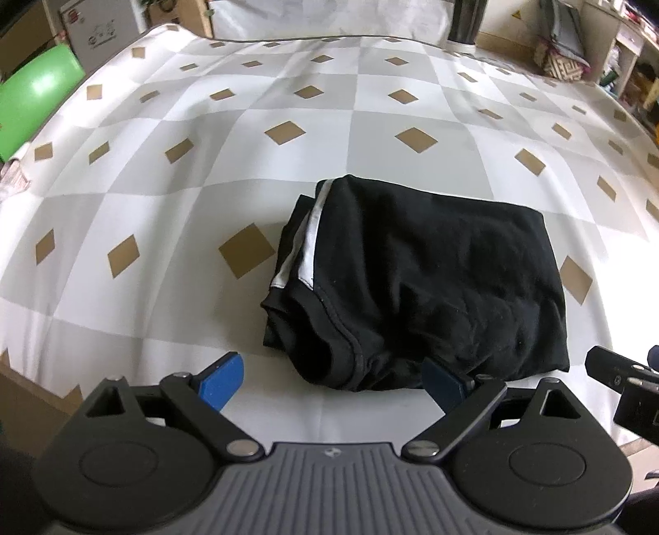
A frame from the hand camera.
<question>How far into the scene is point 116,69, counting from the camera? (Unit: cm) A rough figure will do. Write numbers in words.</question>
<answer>forty-six centimetres</answer>
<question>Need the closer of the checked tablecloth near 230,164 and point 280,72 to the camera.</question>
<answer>the checked tablecloth near 230,164</answer>
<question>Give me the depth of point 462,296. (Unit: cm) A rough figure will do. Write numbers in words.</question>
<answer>twenty-two centimetres</answer>
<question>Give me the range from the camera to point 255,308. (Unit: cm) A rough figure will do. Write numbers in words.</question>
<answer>twenty-five centimetres</answer>
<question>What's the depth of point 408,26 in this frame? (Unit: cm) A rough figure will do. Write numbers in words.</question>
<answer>one hundred twelve centimetres</answer>
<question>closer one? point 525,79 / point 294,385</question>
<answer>point 294,385</answer>
